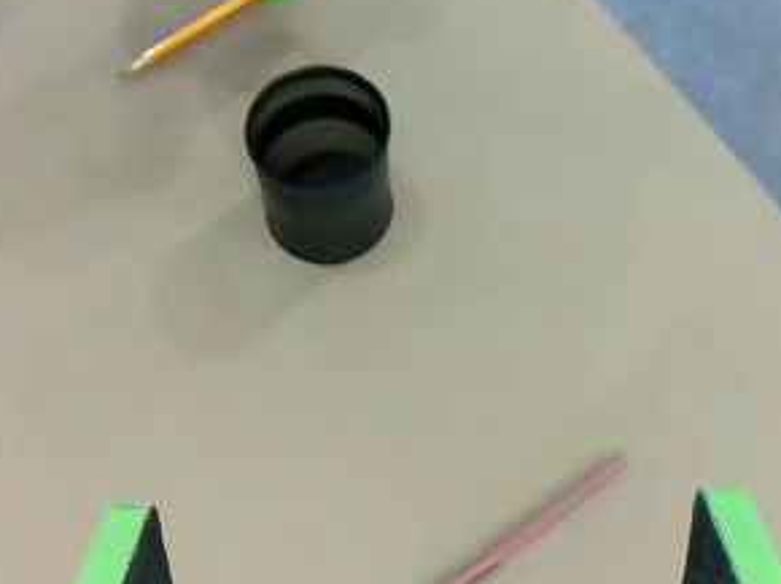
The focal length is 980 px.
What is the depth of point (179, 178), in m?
0.635
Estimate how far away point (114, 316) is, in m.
0.594
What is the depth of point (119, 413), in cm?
56.8
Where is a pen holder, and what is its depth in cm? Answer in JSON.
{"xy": [319, 119], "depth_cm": 58.6}
